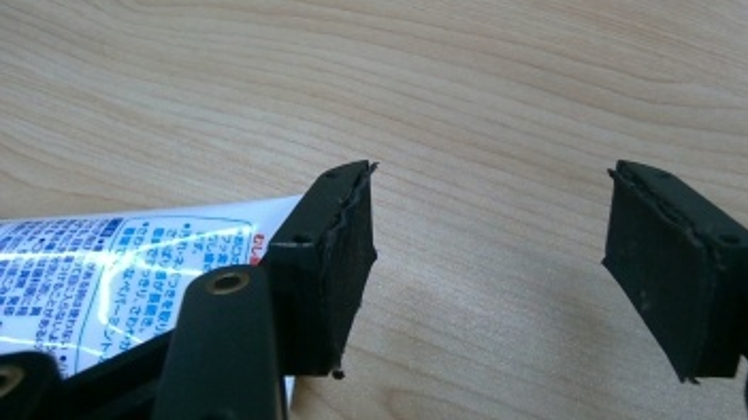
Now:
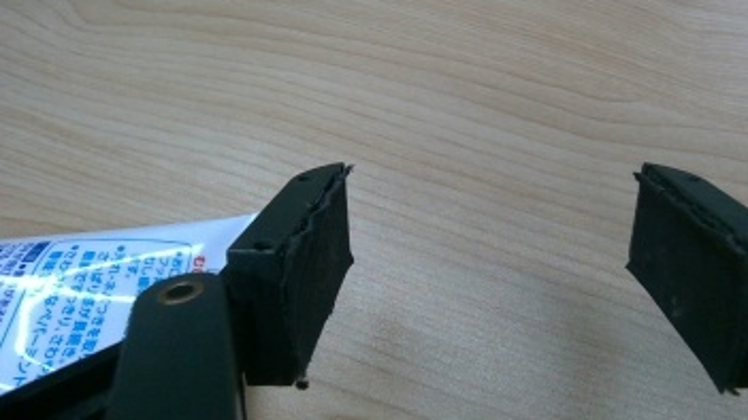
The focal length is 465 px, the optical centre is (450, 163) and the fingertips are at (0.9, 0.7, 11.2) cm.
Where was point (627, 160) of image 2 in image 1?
[678, 144]
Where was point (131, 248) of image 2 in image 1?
[195, 226]
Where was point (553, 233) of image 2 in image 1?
[601, 216]
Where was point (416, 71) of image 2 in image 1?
[462, 51]
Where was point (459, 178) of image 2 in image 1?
[507, 159]
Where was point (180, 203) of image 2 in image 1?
[235, 182]
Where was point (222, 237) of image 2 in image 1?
[275, 218]
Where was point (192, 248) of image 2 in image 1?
[251, 226]
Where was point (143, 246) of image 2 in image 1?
[207, 224]
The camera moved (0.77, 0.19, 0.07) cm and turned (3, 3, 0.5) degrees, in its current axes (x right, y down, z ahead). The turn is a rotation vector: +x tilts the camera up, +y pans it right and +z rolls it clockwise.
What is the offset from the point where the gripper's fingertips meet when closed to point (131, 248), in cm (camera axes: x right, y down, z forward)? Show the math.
Match in image 1: (195, 226)
Lens distortion: small
With the camera's turn undone = (195, 226) rotated by (-3, -3, -0.5) degrees = (161, 256)
Shift in x = 161 - 131 = 30 px
Pixels from centre = 161 - 450 = -289 px
Depth = (focal length * move right - pixels from centre * move ahead) / shift = (465 * 0.77 - (-289) * 0.07) / 30 = (358.05 - (-20.23)) / 30 = 378.28 / 30 = 12.6 cm
Right of the camera ≈ -8.8 cm
Down from the camera ≈ 2.3 cm
From the fingertips = (right, down, depth) - fingertips = (-8.8, 2.3, 12.6) - (0.9, 0.7, 11.2) = (-9.7, 1.6, 1.4) cm
Would closing now pinch that exact spot? no
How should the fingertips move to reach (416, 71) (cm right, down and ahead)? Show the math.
Match in image 1: (462, 51)
Lens distortion: small
With the camera's turn undone = (462, 51) rotated by (-3, -3, -0.5) degrees = (437, 76)
Shift in x = 437 - 416 = 21 px
Pixels from centre = 437 - 450 = -13 px
Depth = (focal length * move right - pixels from centre * move ahead) / shift = (465 * 0.77 - (-13) * 0.07) / 21 = (358.05 - (-0.91)) / 21 = 358.96 / 21 = 17.1 cm
Right of the camera = (x - centre x) * depth / focal length = (416 - 450) * 17.1 / 465 = -1.3 cm
Down from the camera = (y - centre y) * depth / focal length = (71 - 163) * 17.1 / 465 = -3.4 cm
From the fingertips = (right, down, depth) - fingertips = (-1.3, -3.4, 17.1) - (0.9, 0.7, 11.2) = (-2.2, -4.1, 5.9) cm
Would closing now pinch that exact spot? no
